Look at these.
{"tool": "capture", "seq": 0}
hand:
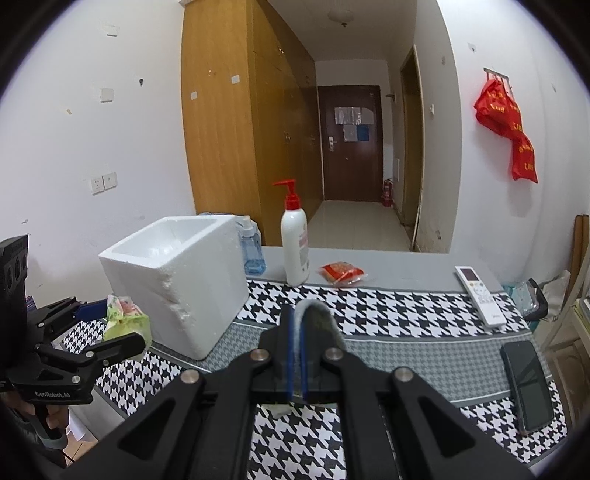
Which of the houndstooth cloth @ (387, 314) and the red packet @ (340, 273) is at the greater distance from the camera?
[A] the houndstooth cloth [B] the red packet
B
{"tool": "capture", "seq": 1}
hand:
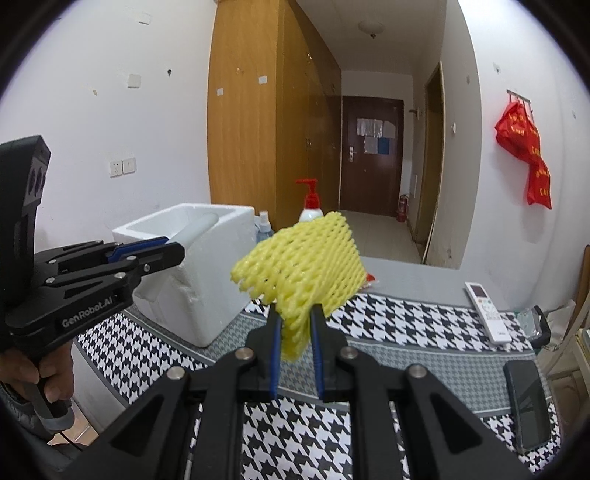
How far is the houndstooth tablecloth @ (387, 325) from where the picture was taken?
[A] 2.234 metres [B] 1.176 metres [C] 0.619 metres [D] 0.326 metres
D
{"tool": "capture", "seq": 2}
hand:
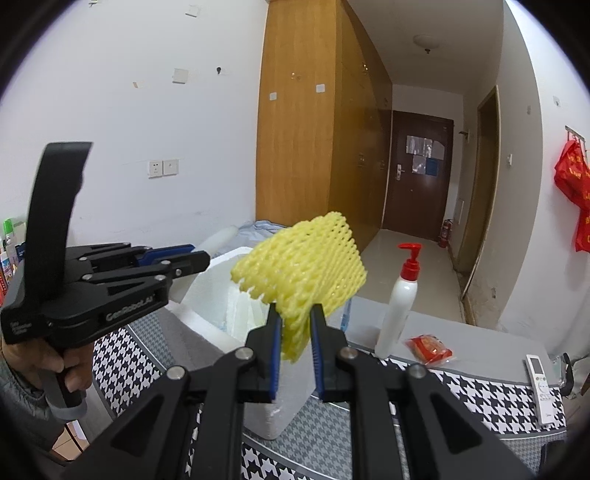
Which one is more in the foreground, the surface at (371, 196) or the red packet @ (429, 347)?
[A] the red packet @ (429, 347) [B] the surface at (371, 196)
A
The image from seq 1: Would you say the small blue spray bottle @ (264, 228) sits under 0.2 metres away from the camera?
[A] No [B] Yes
A
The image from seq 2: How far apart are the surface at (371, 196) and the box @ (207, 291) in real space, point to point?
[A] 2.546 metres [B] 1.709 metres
A
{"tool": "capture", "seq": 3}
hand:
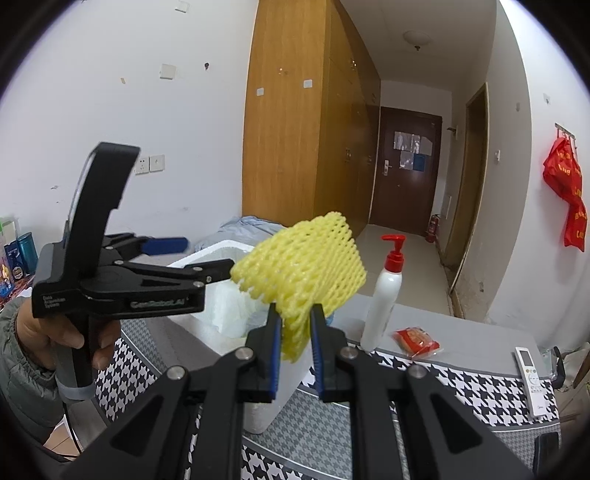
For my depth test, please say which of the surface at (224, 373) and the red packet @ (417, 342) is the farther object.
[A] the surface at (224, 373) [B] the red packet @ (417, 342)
B
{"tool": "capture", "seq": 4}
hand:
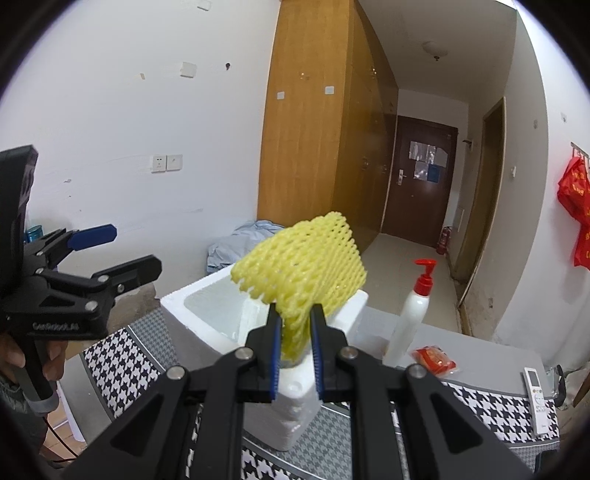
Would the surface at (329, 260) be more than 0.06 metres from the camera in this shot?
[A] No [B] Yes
B
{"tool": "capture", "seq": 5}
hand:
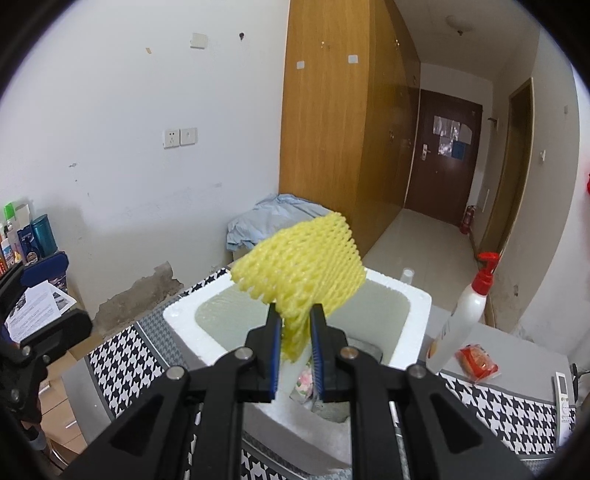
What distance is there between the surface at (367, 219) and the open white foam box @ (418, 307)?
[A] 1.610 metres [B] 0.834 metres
A
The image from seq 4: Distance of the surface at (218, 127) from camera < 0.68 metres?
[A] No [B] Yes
A
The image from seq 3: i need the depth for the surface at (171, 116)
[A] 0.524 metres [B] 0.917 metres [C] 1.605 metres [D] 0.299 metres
B
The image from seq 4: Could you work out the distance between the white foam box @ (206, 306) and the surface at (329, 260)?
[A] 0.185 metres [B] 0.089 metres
A
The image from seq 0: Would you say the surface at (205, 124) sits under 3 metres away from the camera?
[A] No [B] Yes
B
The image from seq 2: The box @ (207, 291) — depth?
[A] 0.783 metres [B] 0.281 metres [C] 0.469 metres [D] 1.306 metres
B
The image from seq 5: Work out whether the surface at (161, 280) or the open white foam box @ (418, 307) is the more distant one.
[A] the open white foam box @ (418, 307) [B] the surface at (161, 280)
B
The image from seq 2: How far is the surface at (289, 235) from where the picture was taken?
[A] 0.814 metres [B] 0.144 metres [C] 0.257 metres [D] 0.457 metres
B
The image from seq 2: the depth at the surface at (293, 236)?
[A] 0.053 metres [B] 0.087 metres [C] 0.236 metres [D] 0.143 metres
D
